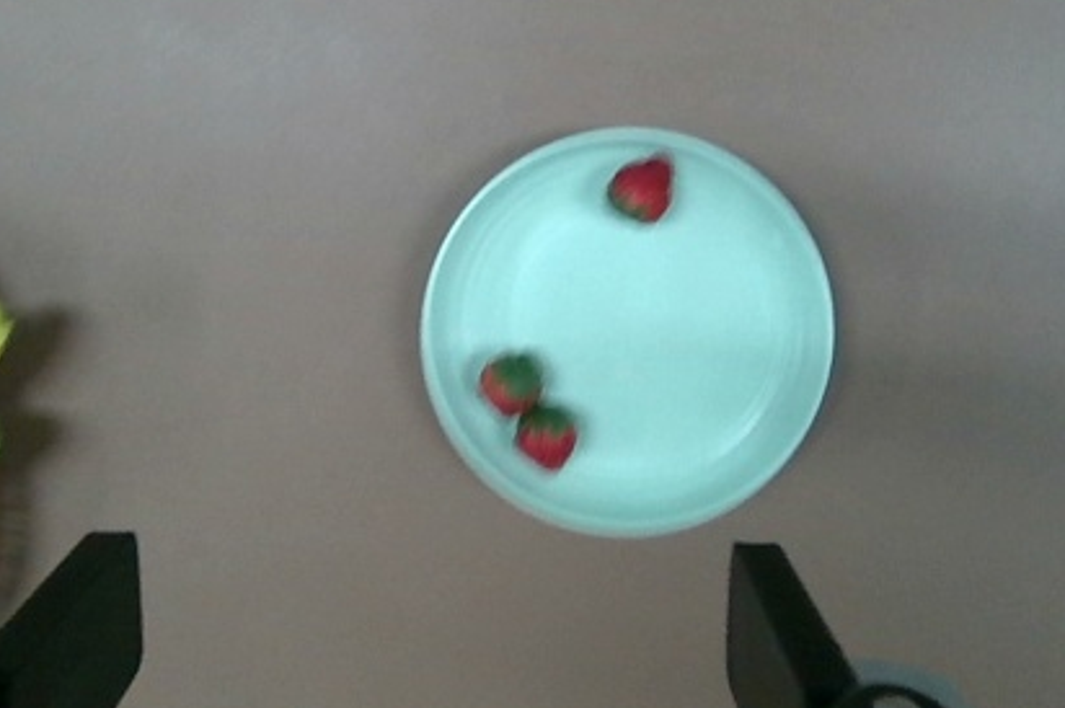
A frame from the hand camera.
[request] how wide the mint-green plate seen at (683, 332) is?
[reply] about 199 millimeters
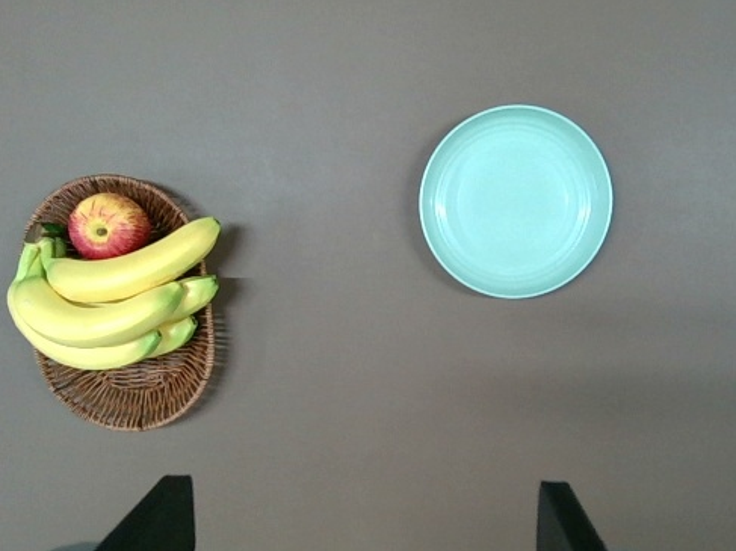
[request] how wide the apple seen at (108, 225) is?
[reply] about 73 millimeters
